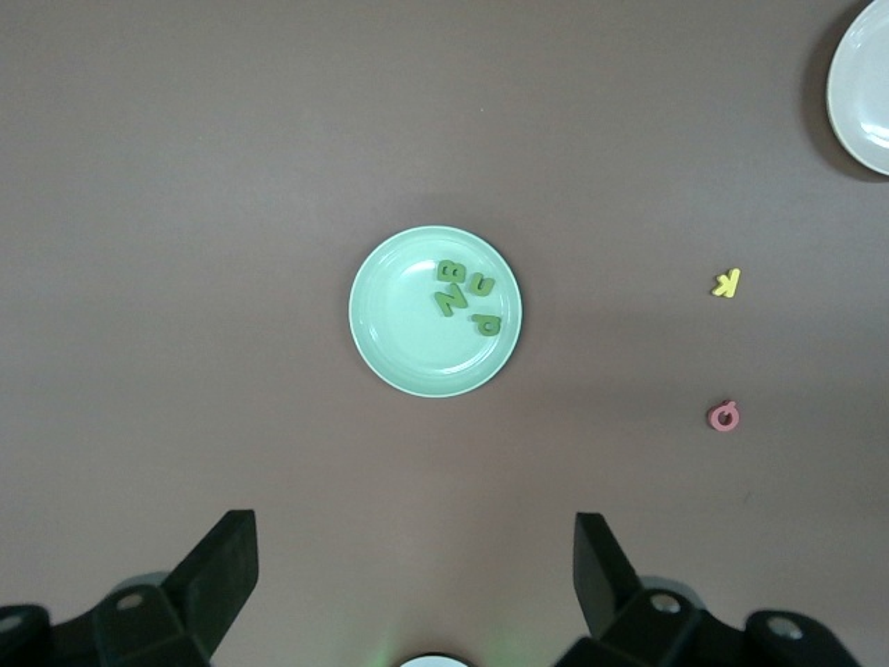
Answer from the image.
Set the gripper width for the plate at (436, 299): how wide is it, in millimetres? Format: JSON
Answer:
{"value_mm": 199}
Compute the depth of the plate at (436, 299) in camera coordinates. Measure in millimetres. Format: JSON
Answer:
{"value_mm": 636}
